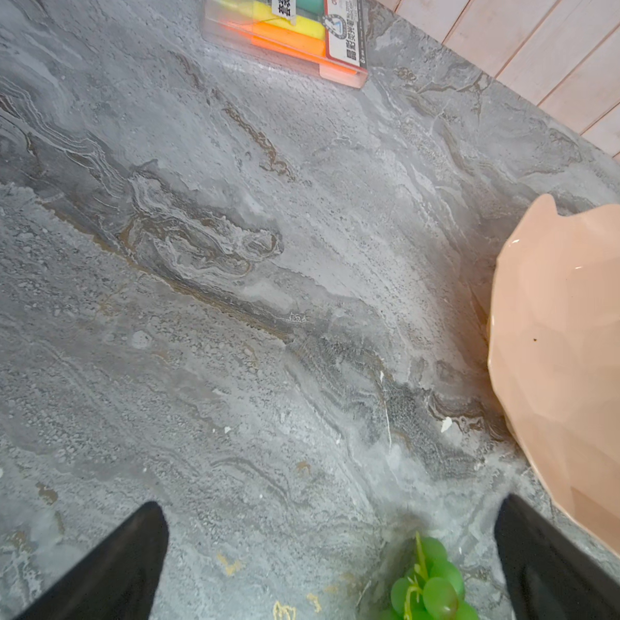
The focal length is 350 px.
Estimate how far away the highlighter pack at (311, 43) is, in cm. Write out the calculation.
Actual size ≈ 12.0 cm
Edges: (221, 43), (363, 43)
Size in pixels = 363 - 221 = 142 px
Depth = focal length · actual size / size in pixels = 350 · 12.0 / 142 = 29.6 cm
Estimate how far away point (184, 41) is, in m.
0.260
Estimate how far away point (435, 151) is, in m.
0.327
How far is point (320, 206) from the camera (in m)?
0.267
